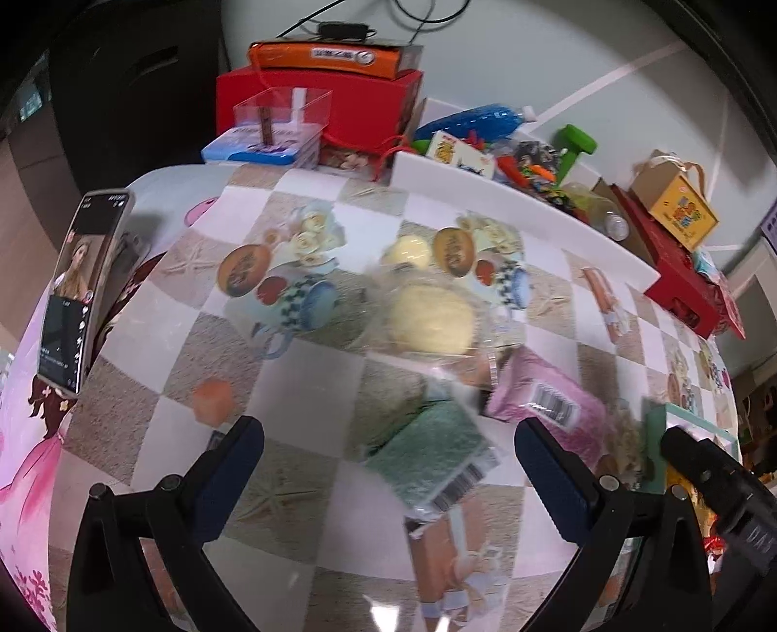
Q1. Is a left pan the correct fix for the green dumbbell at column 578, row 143 being off-centre?
A1. No

Q2. In image coordinates where x increases rightward, what sign, positive or negative, does the horizontal displacement from the yellow bun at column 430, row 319 to the green dumbbell have?
A2. Positive

Q3. When painting this scene from back to front, would the green dumbbell be painted after the yellow bun?
A3. No

